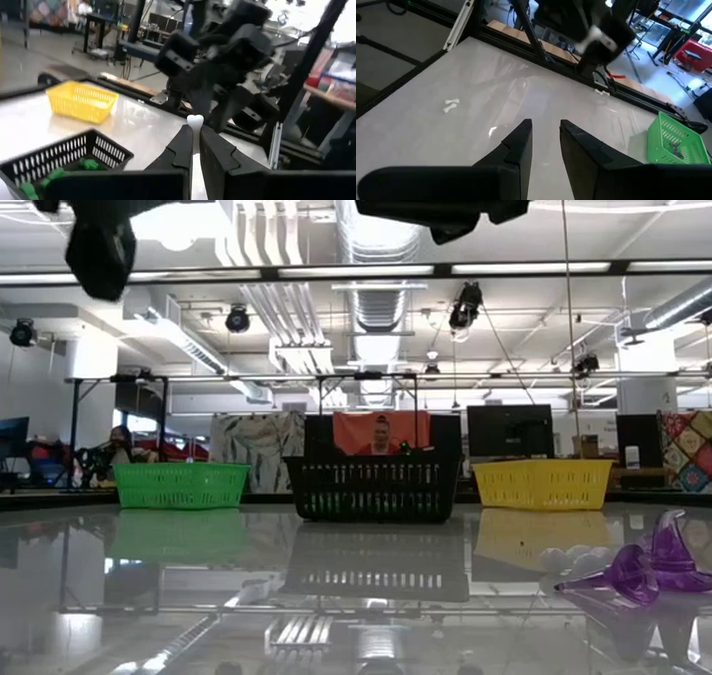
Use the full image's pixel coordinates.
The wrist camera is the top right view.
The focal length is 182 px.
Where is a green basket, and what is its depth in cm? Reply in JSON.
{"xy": [675, 141], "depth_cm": 47.4}
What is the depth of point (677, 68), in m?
3.896
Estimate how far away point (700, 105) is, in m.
2.844
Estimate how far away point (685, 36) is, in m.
3.518
